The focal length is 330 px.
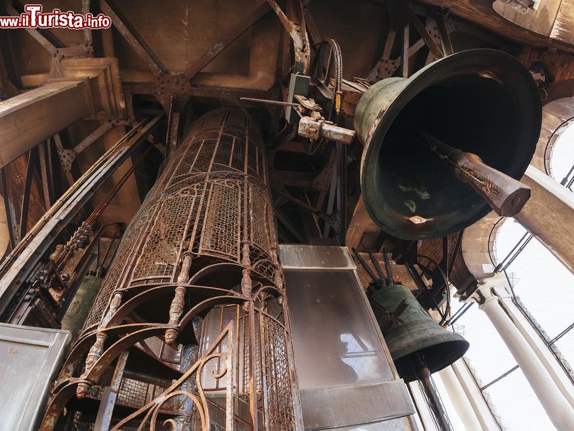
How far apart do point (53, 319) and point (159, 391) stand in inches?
47.0

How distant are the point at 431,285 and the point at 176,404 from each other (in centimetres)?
511

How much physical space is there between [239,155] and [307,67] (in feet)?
4.19

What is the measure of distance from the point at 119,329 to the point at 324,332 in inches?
84.8

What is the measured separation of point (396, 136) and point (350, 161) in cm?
185

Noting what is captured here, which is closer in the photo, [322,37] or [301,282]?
[301,282]

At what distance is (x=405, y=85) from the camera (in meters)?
2.28

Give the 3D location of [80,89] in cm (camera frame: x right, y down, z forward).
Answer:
(-307, -188, 503)

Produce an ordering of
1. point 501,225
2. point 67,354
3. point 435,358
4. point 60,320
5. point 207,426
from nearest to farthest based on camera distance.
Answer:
point 207,426, point 67,354, point 60,320, point 435,358, point 501,225

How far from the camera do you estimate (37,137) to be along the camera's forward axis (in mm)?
4159

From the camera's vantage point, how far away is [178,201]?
3.02 meters

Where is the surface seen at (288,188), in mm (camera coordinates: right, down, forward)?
(42, -584, 7149)

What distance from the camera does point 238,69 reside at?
5969 millimetres

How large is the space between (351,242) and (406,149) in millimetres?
3470

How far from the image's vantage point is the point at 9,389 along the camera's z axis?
1.79 m

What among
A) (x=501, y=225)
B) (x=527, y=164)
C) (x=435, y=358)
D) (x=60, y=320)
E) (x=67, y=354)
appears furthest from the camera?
(x=501, y=225)

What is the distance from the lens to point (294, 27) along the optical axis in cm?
413

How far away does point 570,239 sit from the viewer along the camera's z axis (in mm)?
4655

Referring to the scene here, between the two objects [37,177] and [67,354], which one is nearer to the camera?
[67,354]

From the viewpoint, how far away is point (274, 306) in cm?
331

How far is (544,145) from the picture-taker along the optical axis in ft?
21.0

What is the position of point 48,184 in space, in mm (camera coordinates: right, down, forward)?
(-3801, -493, 5378)

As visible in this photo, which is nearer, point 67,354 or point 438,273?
point 67,354
